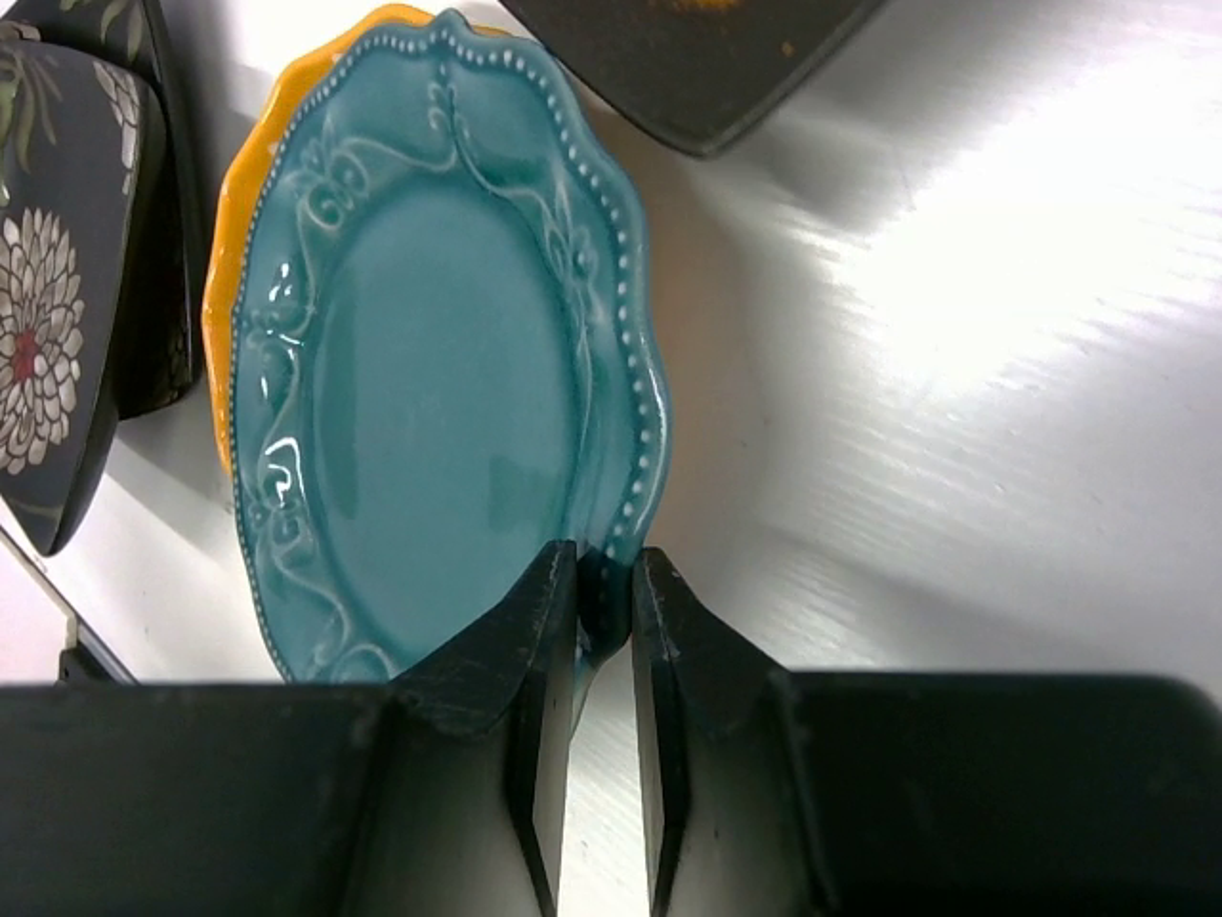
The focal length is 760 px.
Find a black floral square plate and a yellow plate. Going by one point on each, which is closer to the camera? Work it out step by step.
Black floral square plate: pixel (83, 132), depth: about 32.5 cm
Yellow plate: pixel (243, 180), depth: about 25.3 cm
Depths: 25.3 < 32.5
Answer: yellow plate
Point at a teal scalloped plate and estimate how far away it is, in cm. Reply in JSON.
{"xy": [451, 405], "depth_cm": 20.4}
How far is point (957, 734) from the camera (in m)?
0.032
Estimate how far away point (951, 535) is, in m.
0.165
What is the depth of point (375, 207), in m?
0.218
